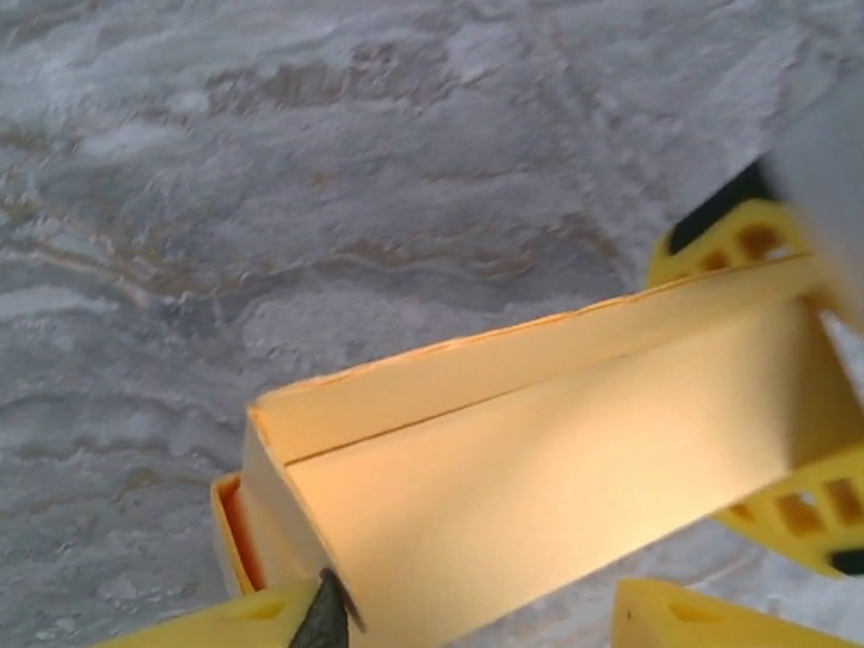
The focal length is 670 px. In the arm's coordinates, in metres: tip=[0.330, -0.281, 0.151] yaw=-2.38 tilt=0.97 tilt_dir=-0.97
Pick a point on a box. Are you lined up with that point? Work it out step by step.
Box: at (561, 449)
Where the gripper would land if lowered vertically: (447, 634)
Error right in the picture ≈ 0.021 m
Error up in the picture ≈ 0.034 m
Picture right, in the arm's axes = (cos(yaw), sin(yaw)) = (cos(-2.38), sin(-2.38)) = (-0.724, -0.690)
Picture up, in the arm's axes = (-sin(yaw), cos(yaw)) = (0.690, -0.724)
Move = error right × picture right + error up × picture up = 0.021 × (-0.724, -0.690) + 0.034 × (0.690, -0.724) = (0.008, -0.039) m
New position = tip + move = (0.330, -0.281) + (0.008, -0.039) = (0.338, -0.320) m
Length of the move = √(0.008² + (-0.039)²) = 0.040 m
Lined up (within 0.02 m)? 0.040 ≥ 0.02, so no
